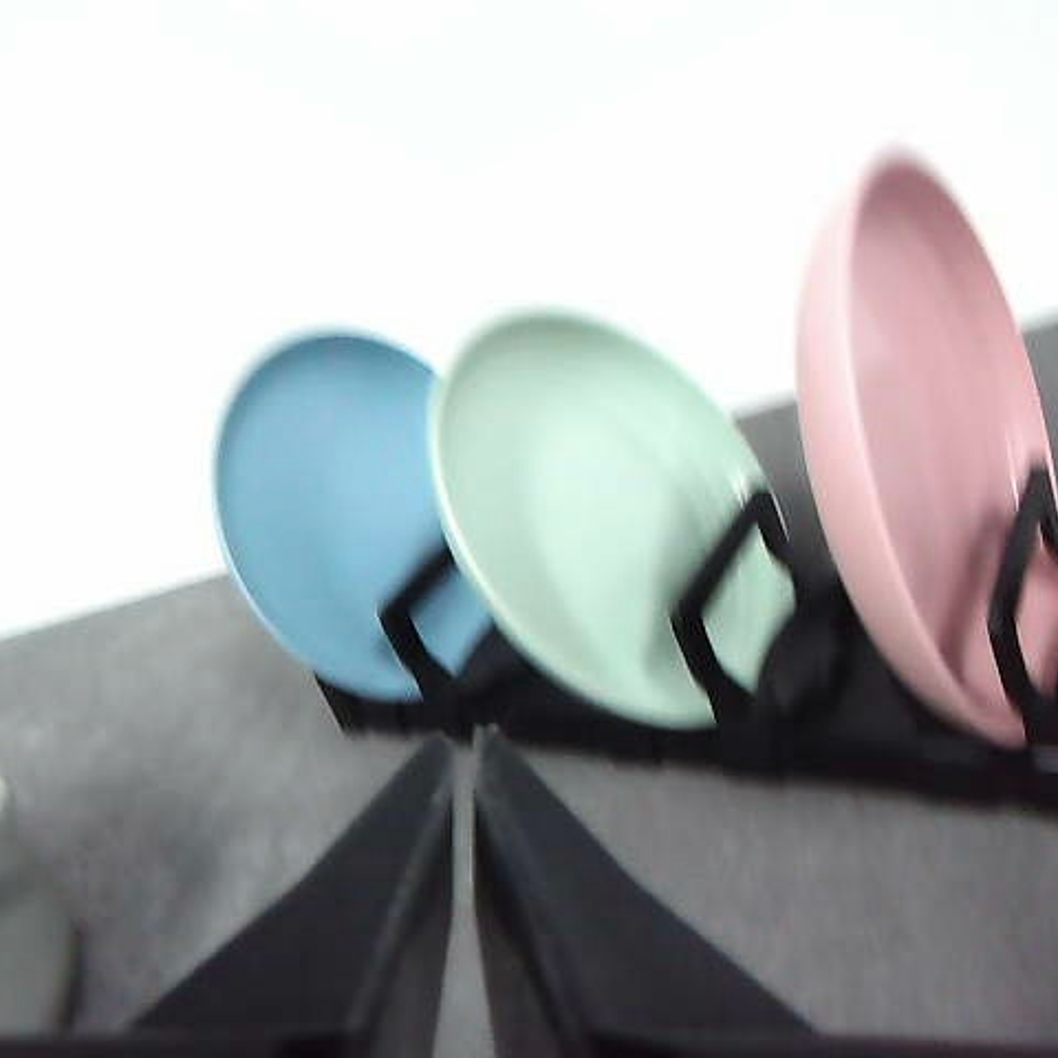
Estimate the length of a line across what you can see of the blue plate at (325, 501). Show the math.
Real span ≈ 19.1 cm
Edge pixels: (329, 336), (329, 682)
Span in the image = 682 - 336 = 346 px
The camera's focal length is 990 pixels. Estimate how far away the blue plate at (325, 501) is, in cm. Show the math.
Depth = focal length · real span / span in the image = 990 · 19.1 / 346 = 54.7 cm
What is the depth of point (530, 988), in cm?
8.0
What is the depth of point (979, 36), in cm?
59.4
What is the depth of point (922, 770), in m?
0.358
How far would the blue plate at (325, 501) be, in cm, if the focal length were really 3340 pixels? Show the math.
Depth = focal length · real span / span in the image = 3340 · 19.1 / 346 = 184.4 cm
